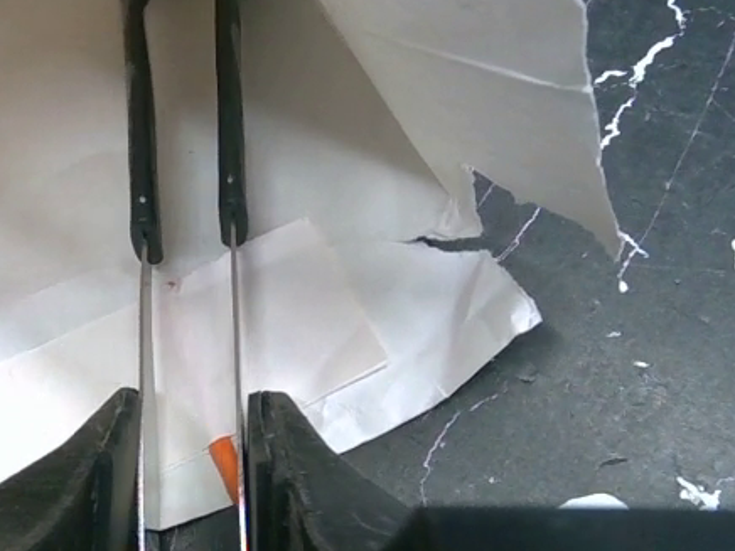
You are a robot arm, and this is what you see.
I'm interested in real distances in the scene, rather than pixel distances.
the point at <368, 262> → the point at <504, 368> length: 3.8 centimeters.
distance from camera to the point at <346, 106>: 19.3 centimeters.
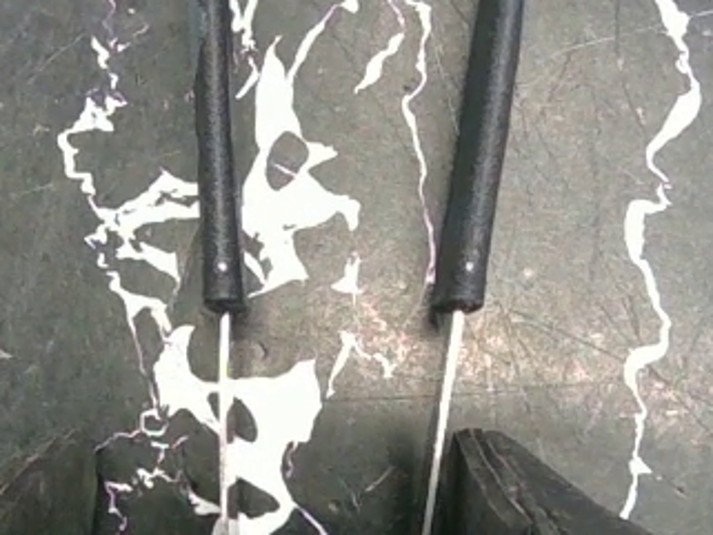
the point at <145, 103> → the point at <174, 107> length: 0.5 centimeters.
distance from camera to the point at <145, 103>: 16.3 centimeters.
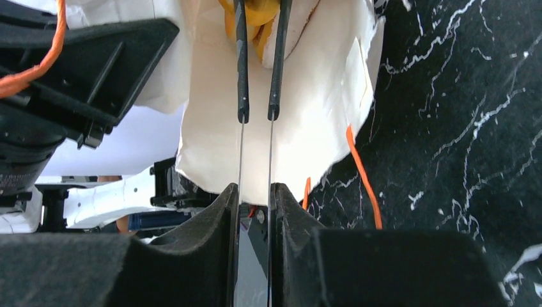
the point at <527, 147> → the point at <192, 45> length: 21.8 centimeters.
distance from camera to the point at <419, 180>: 19.9 centimeters.
